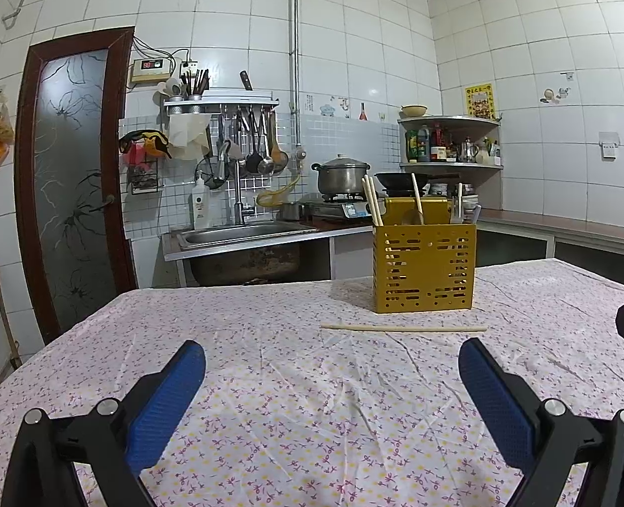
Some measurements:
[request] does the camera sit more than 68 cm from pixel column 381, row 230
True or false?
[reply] false
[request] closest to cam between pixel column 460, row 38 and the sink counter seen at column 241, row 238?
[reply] the sink counter seen at column 241, row 238
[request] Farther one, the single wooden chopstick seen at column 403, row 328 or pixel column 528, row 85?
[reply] pixel column 528, row 85
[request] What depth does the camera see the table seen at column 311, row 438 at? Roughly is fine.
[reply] around 21 cm
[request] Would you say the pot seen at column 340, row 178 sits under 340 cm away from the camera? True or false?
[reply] true
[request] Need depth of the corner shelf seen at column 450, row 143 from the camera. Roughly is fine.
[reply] around 194 cm
